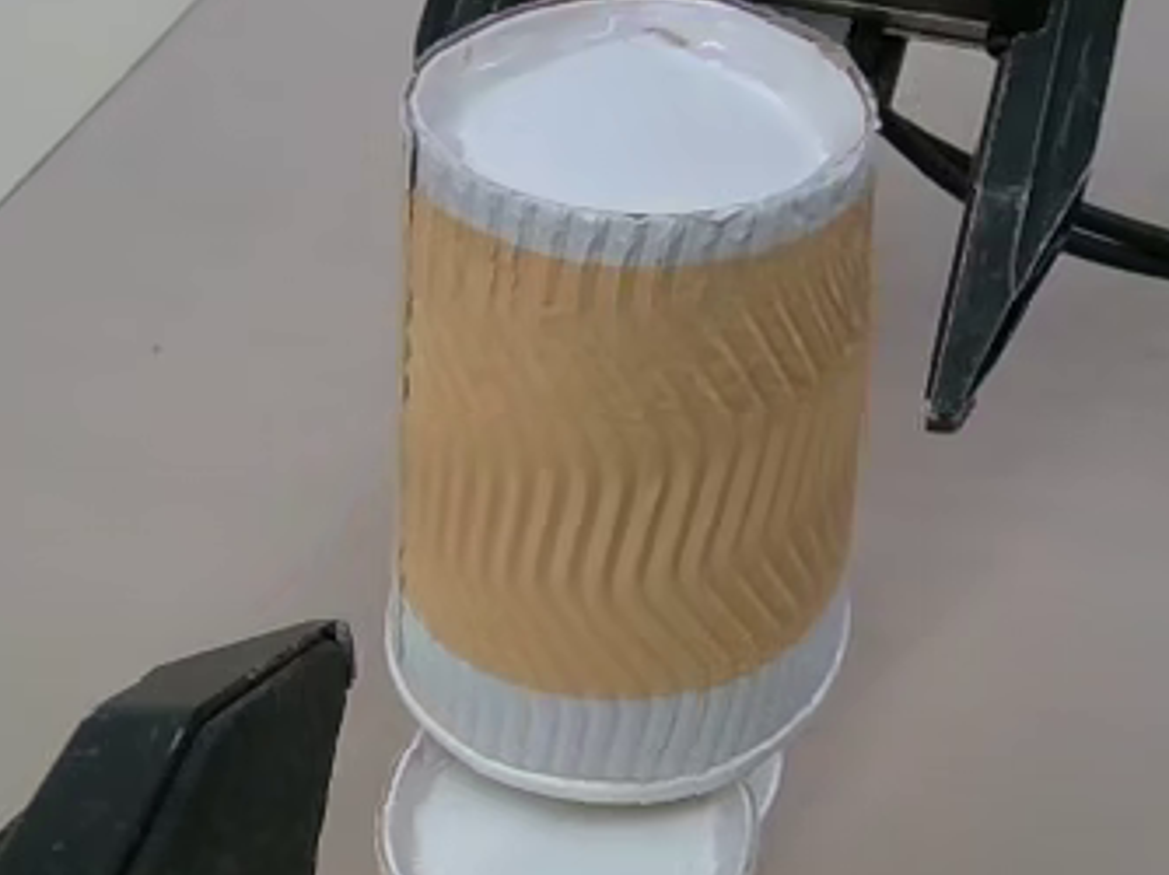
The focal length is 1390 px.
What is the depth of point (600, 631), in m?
0.15
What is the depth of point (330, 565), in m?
0.32
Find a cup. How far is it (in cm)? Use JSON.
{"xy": [638, 334], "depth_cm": 13.2}
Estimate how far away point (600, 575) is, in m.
0.15
